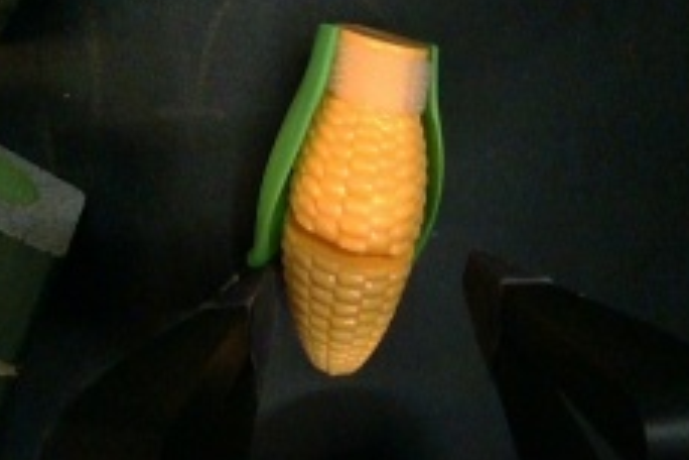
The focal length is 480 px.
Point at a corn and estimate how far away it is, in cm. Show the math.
Position in the image: (358, 207)
Edge pixels: (290, 189), (421, 216)
Apparent size = sqrt((421 - 290)^2 + (216 - 189)^2) = 134 px
Real size: about 3.6 cm
Depth = focal length * real size / apparent size = 480 * 3.6 / 134 = 12.9 cm
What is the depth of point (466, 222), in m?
0.174
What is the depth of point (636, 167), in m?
0.197
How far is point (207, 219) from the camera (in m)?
0.143
